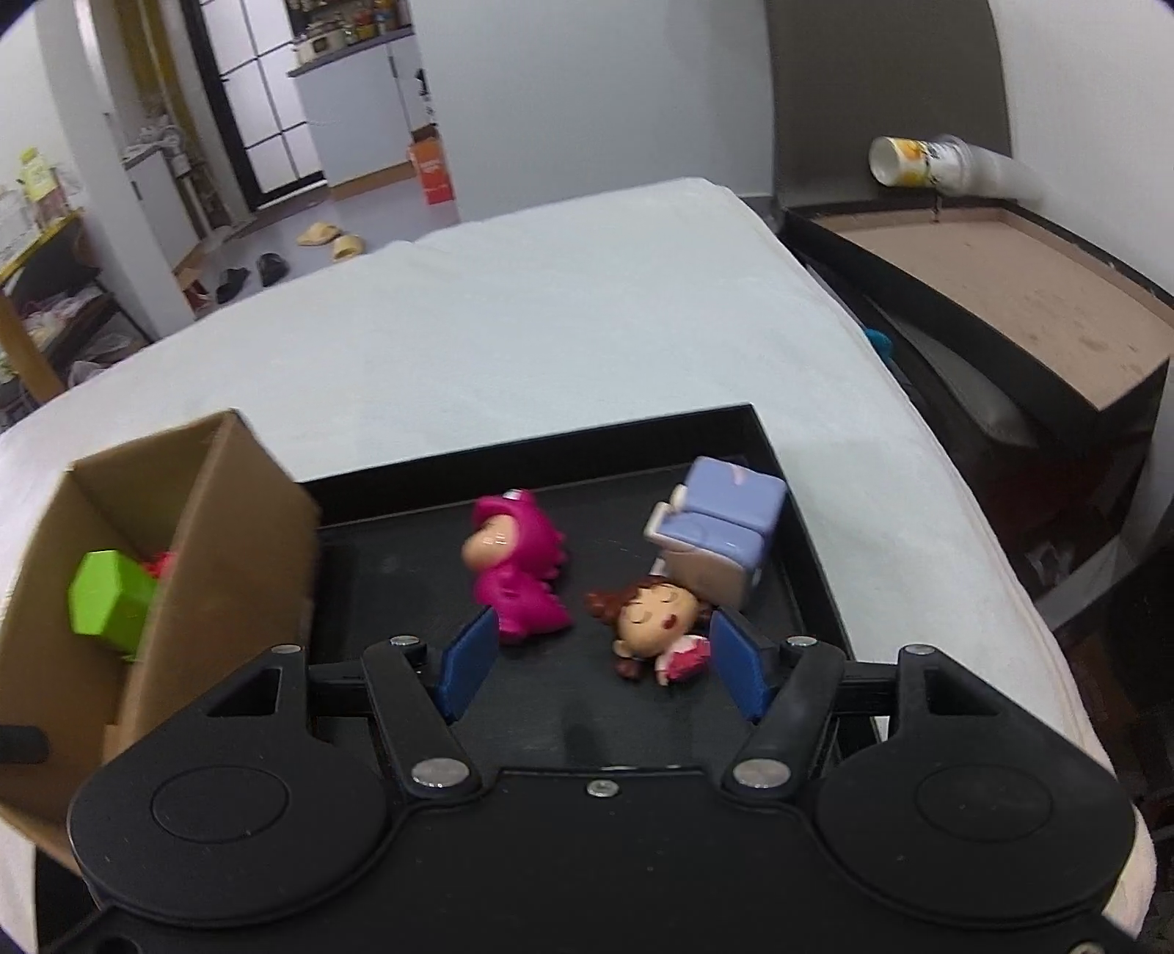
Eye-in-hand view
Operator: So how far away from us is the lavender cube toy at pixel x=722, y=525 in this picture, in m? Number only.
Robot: 0.193
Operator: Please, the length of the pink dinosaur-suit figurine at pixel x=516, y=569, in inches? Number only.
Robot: 2.3
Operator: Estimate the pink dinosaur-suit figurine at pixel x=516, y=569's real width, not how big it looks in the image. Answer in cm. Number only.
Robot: 3.8
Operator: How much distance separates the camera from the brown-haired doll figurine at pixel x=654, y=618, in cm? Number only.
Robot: 18.7
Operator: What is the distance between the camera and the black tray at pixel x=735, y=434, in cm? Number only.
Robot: 25.1
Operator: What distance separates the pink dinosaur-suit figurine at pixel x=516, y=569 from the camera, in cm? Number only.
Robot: 20.8
